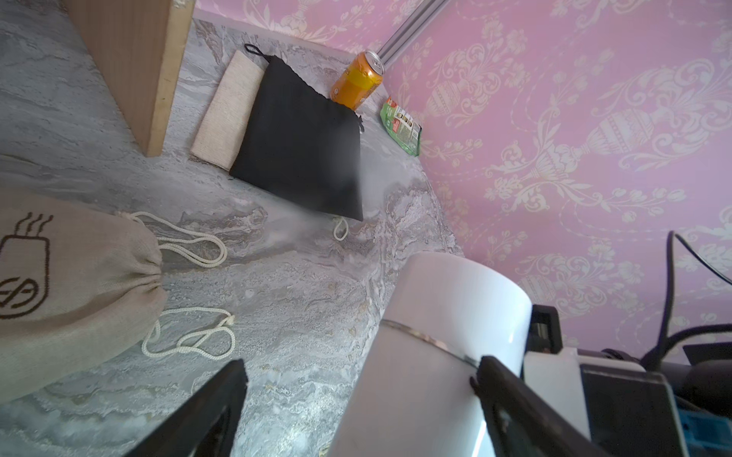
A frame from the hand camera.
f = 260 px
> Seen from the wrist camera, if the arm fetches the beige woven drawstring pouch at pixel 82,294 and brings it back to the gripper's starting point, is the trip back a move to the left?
no
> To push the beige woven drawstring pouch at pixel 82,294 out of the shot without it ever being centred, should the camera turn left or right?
right
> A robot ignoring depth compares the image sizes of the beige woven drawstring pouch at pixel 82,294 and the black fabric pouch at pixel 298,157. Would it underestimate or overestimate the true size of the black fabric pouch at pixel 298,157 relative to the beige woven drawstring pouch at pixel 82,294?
underestimate
